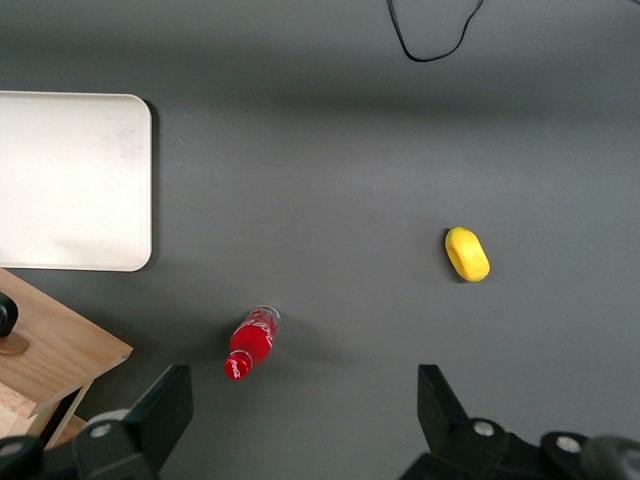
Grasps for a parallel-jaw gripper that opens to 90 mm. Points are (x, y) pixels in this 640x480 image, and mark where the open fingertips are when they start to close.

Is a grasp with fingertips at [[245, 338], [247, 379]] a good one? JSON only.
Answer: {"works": true}

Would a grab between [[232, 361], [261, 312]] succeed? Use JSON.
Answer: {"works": false, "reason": "finger_hits_object"}

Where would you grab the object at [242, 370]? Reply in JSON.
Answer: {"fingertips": [[223, 348], [260, 368]]}

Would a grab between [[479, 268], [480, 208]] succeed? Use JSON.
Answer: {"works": false, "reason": "finger_hits_object"}

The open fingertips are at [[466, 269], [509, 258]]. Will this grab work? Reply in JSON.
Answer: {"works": false, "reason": "finger_hits_object"}

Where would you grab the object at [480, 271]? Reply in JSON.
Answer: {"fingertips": [[463, 224], [465, 282]]}

